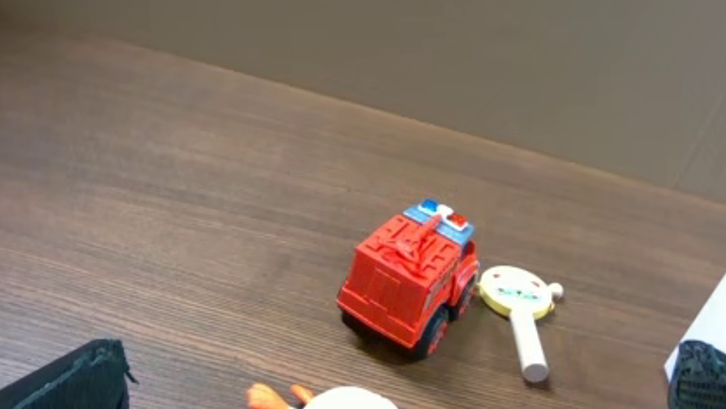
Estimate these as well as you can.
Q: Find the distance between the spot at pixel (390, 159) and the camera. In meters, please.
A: 0.533 meters
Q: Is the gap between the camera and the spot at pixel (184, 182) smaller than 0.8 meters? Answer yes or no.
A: Yes
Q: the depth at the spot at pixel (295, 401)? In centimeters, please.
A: 29.9 centimeters
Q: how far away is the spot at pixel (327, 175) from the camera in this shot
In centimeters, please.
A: 48.7 centimeters
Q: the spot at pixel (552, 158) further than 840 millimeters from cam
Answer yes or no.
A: No
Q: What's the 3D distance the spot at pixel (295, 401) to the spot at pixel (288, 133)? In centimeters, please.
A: 29.3 centimeters
